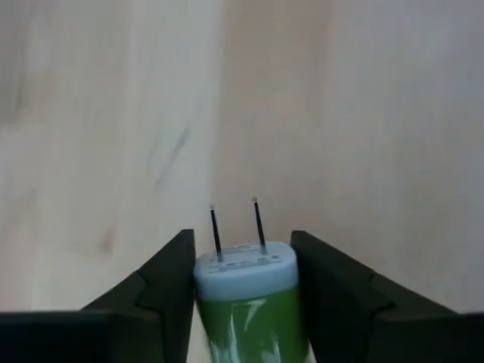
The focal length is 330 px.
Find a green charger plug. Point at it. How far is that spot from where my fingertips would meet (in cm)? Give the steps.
Where the fingertips would meet: at (241, 241), depth ~ 11.0 cm
Green charger plug: at (247, 297), depth ~ 8.0 cm
Forward = object depth - fingertip depth = 8.0 - 11.0 = -3.0 cm
Right of the fingertips ~ -0.1 cm
Down from the fingertips ~ 0.9 cm
Straight-line distance = sqrt(forward**2 + right**2 + down**2) = sqrt((-3.0)**2 + (-0.1)**2 + 0.9**2) = 3.1 cm
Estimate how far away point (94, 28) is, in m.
0.162
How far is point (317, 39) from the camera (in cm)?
13.1
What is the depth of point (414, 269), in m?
0.117
